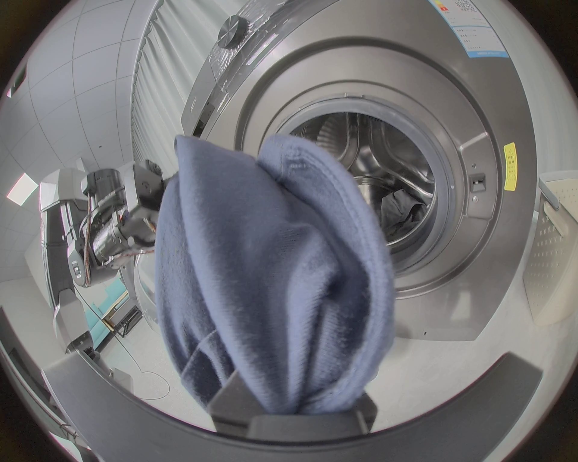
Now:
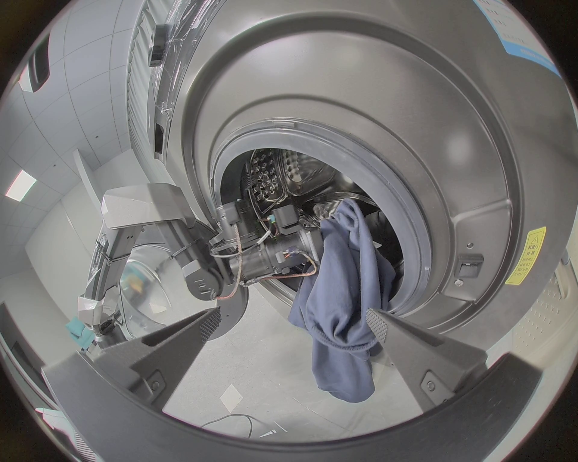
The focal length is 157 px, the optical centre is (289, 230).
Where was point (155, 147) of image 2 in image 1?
[195, 131]
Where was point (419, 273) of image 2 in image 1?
[448, 193]
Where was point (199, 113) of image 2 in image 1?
[270, 90]
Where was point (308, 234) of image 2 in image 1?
moved
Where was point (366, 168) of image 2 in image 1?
[405, 120]
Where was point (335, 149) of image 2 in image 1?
[387, 110]
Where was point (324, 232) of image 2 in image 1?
moved
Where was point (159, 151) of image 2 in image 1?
[198, 135]
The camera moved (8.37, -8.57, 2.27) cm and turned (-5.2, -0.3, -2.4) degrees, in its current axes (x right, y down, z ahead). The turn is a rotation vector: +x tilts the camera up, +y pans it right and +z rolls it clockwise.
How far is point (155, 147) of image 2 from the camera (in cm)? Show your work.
In image 1: (195, 131)
Lens distortion: too large to triangulate
Depth ≈ 25.0 cm
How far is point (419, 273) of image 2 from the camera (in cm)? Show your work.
In image 1: (448, 193)
Lens distortion: too large to triangulate
Depth ≈ 10.8 cm
